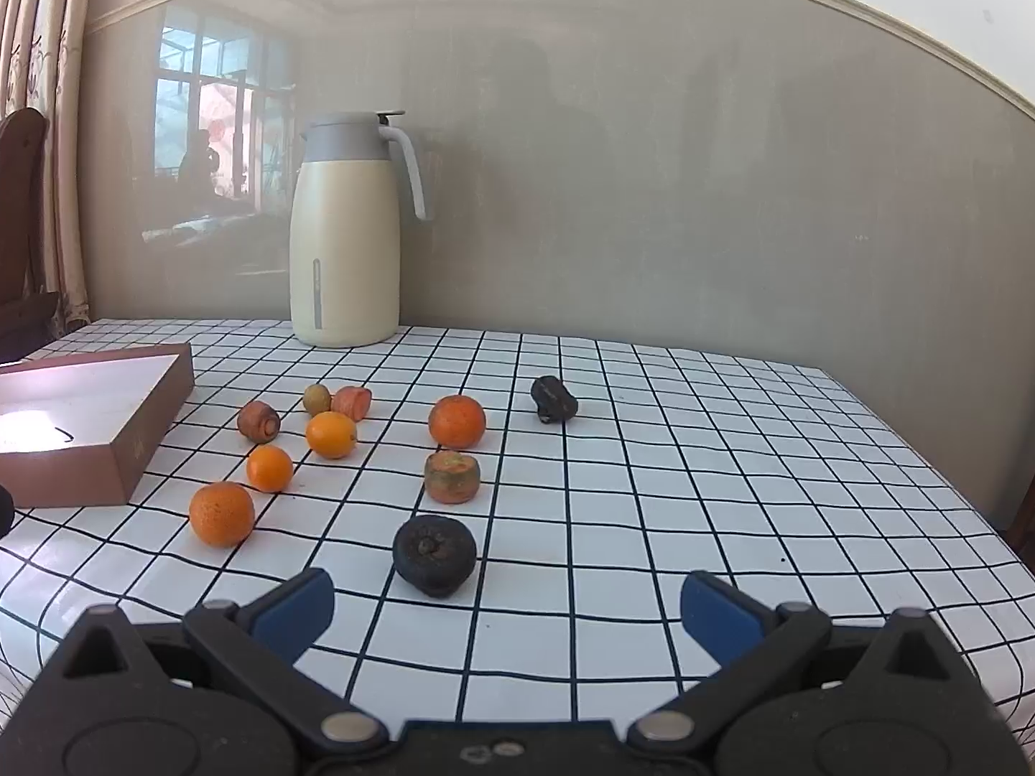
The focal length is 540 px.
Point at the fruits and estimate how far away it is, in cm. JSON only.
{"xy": [337, 434], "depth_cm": 35.9}
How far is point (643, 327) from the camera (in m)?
0.681
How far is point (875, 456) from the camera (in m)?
0.435
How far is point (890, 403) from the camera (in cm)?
69.1
